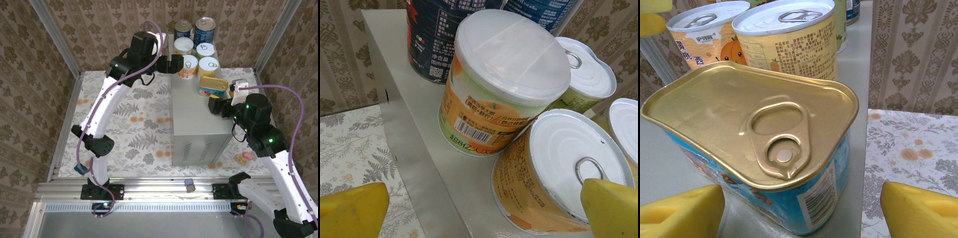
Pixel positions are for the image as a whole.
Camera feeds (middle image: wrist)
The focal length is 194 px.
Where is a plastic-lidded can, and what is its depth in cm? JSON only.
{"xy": [504, 84], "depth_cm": 9.6}
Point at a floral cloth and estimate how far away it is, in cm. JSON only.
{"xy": [349, 144], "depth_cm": 46.5}
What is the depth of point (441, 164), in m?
0.15
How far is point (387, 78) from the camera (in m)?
0.21
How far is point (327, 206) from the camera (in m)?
0.07
